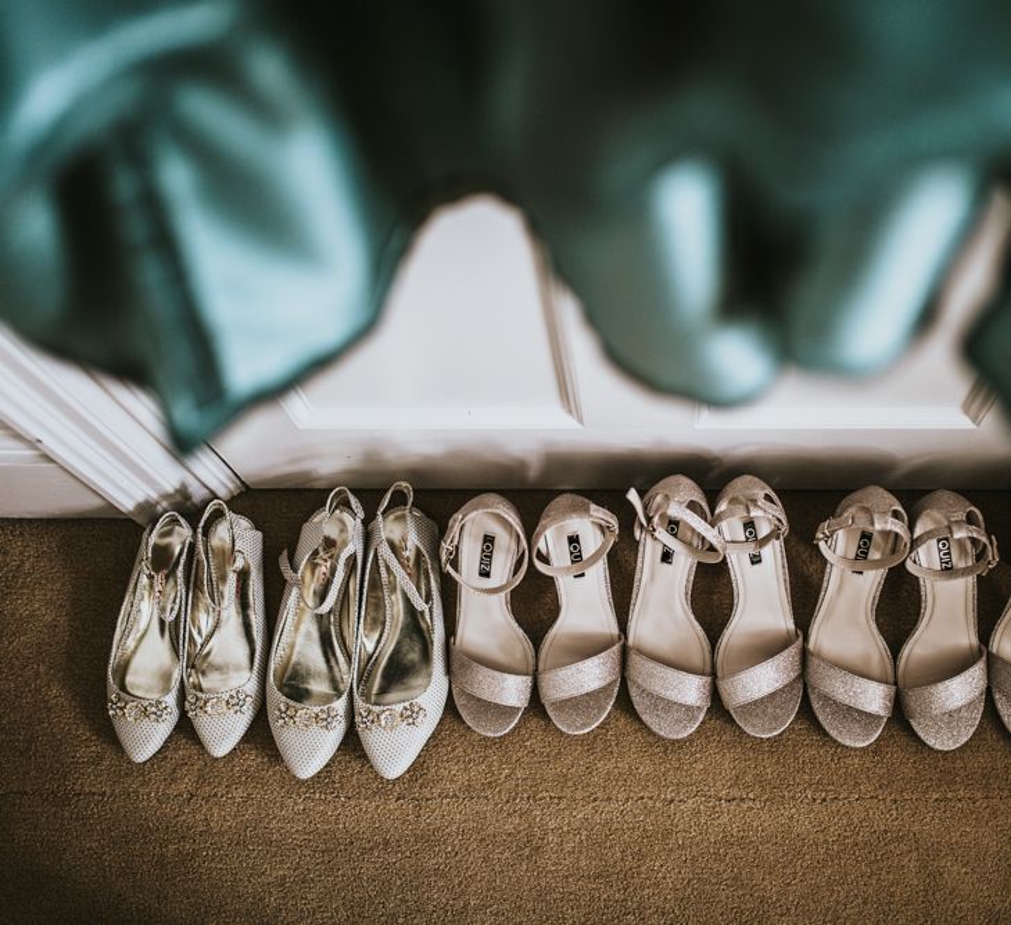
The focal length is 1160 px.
true length of the crystal embellishment on shoe at (390, 716) (millimetres) = 58
the embellished white shoe at (401, 637) physical width (millimetres) = 70
depth at the ankle strap at (868, 524) (millimetres) = 948
the embellished white shoe at (401, 637) depth from viewpoint (millimetres) = 988
length (the embellished white shoe at (401, 637)) (millimetres) = 249
